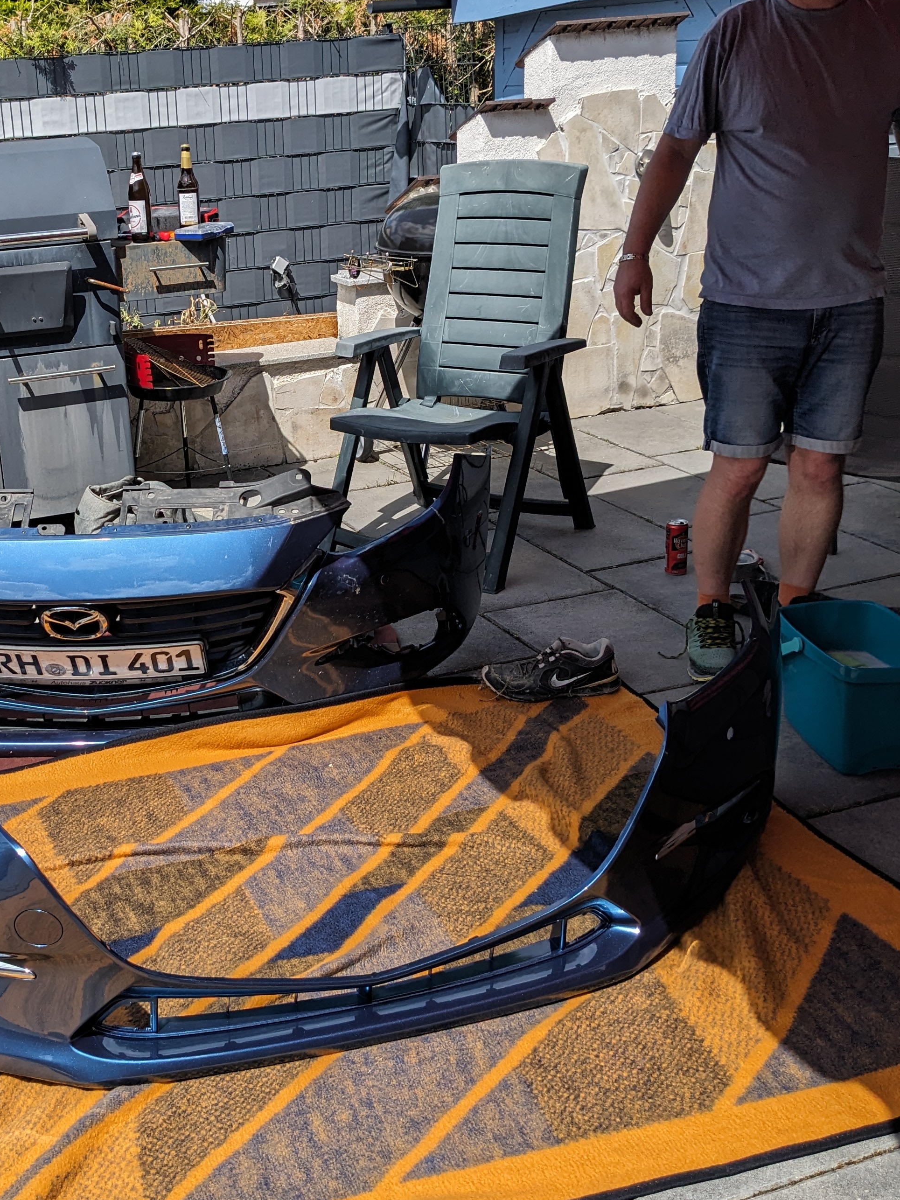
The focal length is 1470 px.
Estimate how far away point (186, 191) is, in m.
4.540
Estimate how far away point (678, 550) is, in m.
3.942
